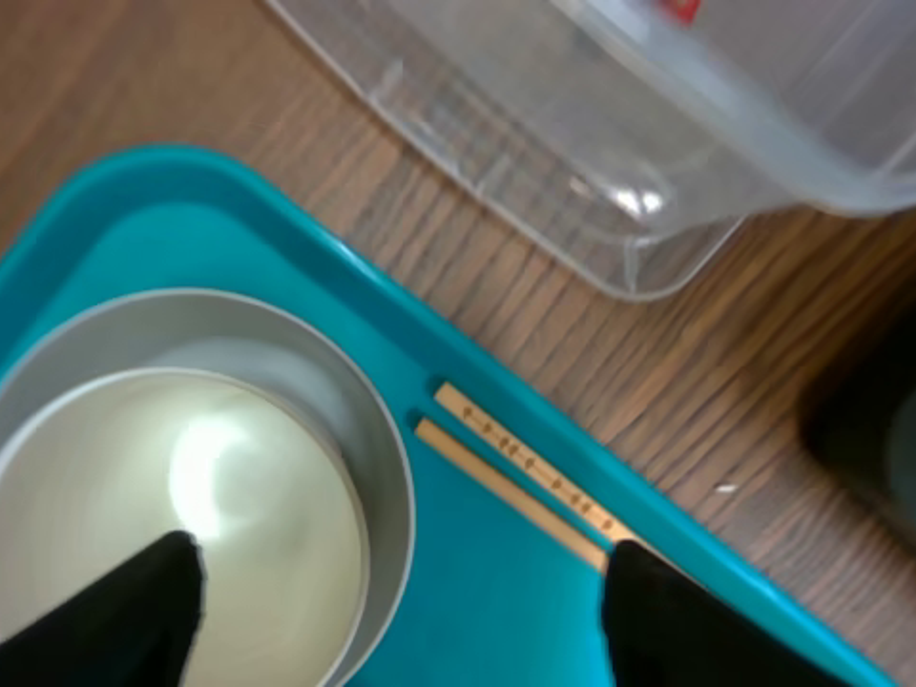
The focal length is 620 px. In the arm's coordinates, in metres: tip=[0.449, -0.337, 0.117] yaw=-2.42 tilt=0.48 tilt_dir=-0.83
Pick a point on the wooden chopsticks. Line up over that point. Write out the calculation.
Wooden chopsticks: pixel (506, 485)
Where the gripper would land: (402, 473)
Gap right in the picture ≈ 0.035 m
Gap up in the picture ≈ -0.011 m
Picture right, in the arm's axes = (cos(yaw), sin(yaw)) = (cos(-2.42), sin(-2.42)) = (-0.751, -0.661)
Picture up, in the arm's axes = (-sin(yaw), cos(yaw)) = (0.661, -0.751)
Move = gap right × picture right + gap up × picture up = 0.035 × (-0.751, -0.661) + (-0.011) × (0.661, -0.751) = (-0.034, -0.015) m
Target = tip + move = (0.449, -0.337) + (-0.034, -0.015) = (0.415, -0.352) m
Length of the move = √((-0.034)² + (-0.015)²) = 0.037 m
Already lined up (within 0.02 m)? 0.037 ≥ 0.02, so no
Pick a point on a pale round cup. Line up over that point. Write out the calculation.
Pale round cup: pixel (176, 516)
Where the gripper would land: (402, 473)
Gap right in the picture ≈ -0.075 m
Gap up in the picture ≈ -0.022 m
Picture right, in the arm's axes = (cos(yaw), sin(yaw)) = (cos(-2.42), sin(-2.42)) = (-0.751, -0.661)
Picture up, in the arm's axes = (-sin(yaw), cos(yaw)) = (0.661, -0.751)
Move = gap right × picture right + gap up × picture up = -0.075 × (-0.751, -0.661) + (-0.022) × (0.661, -0.751) = (0.042, 0.066) m
Target = tip + move = (0.449, -0.337) + (0.042, 0.066) = (0.491, -0.271) m
Length of the move = √(0.042² + 0.066²) = 0.078 m
Already lined up (within 0.02 m)? 0.078 ≥ 0.02, so no
